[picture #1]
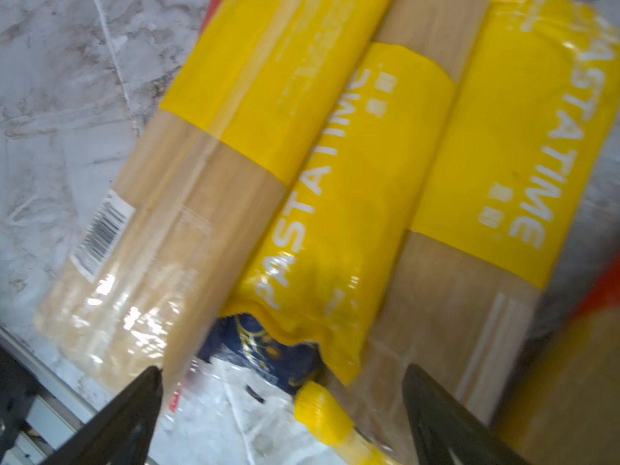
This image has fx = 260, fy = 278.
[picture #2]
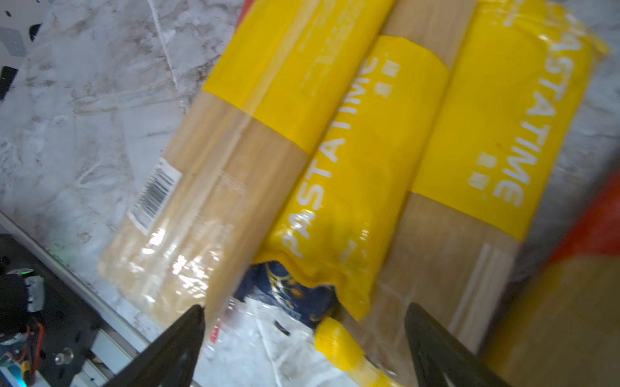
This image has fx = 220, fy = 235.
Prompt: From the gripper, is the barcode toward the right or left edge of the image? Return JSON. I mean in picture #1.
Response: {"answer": "left"}

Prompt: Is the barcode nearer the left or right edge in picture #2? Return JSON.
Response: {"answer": "left"}

